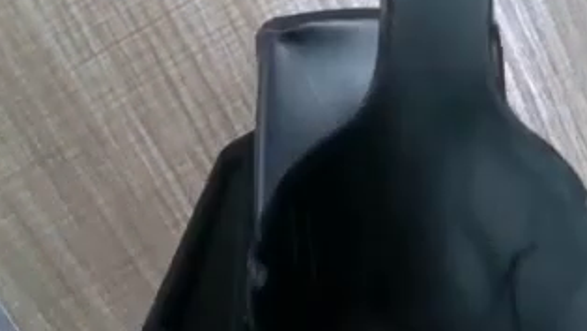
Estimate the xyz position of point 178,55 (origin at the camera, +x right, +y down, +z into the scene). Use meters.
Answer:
(-0.033, -0.032, 0.177)

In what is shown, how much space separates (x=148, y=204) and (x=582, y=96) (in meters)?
0.135

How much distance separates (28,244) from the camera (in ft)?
0.601

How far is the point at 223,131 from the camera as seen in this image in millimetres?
180

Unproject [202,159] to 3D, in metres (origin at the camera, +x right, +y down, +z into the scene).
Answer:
(-0.027, -0.002, 0.181)

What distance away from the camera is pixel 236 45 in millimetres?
178

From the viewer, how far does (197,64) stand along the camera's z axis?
178 millimetres

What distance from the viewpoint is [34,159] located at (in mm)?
180

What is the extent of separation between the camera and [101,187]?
0.181m

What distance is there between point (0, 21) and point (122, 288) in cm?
8.5

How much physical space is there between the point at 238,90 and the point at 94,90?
41 millimetres

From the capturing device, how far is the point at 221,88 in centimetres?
17.9

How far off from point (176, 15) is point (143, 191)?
52 mm

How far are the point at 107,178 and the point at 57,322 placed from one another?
0.048 metres

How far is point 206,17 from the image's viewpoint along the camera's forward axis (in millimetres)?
176

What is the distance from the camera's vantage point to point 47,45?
0.575 feet

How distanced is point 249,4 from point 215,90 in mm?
26

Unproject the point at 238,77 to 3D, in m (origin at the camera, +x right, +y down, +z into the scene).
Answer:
(-0.016, -0.025, 0.179)
